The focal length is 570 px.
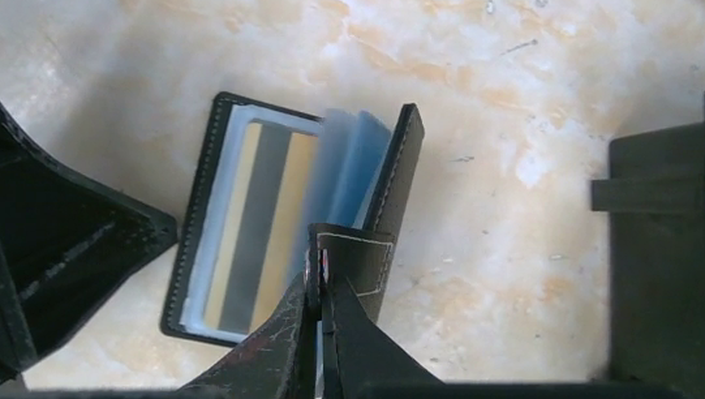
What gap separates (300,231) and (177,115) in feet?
0.234

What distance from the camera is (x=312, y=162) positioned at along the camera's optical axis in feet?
0.767

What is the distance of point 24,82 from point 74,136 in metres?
0.030

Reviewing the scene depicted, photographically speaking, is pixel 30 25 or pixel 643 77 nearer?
pixel 30 25

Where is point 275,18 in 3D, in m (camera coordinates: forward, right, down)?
(0.241, -0.033, -0.077)

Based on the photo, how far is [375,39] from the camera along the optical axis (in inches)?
9.70

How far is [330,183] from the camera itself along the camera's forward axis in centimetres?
23.2

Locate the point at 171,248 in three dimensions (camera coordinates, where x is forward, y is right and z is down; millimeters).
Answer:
(236, -77, 21)

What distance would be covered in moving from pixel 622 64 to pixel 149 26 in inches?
8.28

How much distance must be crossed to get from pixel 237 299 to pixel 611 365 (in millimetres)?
171

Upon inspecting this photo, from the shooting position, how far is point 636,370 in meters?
0.236

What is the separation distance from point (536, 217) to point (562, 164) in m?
0.026

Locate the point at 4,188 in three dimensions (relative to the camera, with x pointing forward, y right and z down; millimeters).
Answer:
(156, -99, -3)

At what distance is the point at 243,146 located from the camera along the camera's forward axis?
23.3cm

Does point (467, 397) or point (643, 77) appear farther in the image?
point (643, 77)

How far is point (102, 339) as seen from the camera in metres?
0.233

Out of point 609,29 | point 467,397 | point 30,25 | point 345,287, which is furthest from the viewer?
point 609,29

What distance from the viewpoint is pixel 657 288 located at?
219mm

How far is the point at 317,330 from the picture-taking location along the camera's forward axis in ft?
0.352

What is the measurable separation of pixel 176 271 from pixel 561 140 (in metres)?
0.178

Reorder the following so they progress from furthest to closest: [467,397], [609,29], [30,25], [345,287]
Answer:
[609,29] → [30,25] → [345,287] → [467,397]

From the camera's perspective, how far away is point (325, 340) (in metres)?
0.100
